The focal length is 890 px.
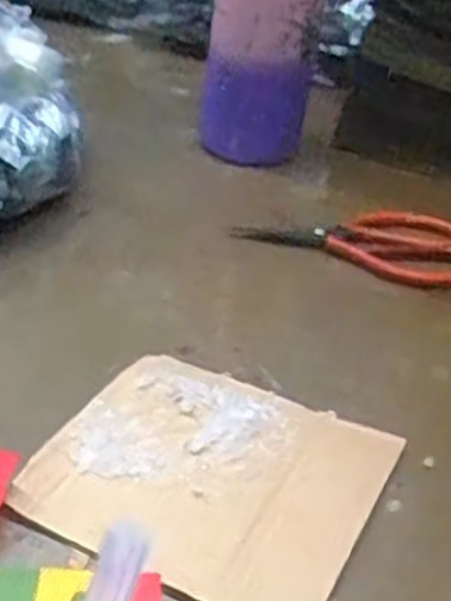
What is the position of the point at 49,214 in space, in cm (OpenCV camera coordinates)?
(-13.8, -6.7, 70.2)

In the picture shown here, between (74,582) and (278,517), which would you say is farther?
(278,517)

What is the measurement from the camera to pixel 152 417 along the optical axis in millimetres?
484

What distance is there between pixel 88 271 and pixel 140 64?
18.83 inches

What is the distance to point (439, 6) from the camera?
0.776m

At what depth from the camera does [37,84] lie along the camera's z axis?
67.8 centimetres

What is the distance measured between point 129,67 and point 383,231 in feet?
1.764

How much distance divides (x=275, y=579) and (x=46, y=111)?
41.3cm

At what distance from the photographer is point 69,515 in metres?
0.412

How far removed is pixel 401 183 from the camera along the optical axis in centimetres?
85.6

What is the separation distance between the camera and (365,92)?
34.51 inches

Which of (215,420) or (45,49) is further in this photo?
(45,49)

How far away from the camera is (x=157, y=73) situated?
3.638ft

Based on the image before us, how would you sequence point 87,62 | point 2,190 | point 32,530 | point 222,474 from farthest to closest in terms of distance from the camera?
1. point 87,62
2. point 2,190
3. point 222,474
4. point 32,530

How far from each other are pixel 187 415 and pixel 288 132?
1.422 feet

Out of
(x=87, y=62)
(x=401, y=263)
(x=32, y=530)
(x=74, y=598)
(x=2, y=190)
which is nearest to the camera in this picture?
(x=74, y=598)

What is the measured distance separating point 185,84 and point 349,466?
70.6cm

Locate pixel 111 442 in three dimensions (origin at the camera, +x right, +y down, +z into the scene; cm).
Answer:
(-6.0, 7.4, 45.9)

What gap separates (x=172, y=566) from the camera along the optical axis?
39.8 cm

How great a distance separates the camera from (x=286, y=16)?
0.772m

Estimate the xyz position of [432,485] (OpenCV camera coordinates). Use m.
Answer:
(0.108, 0.097, 0.472)

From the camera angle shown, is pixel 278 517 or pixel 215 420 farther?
pixel 215 420

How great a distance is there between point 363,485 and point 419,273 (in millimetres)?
245
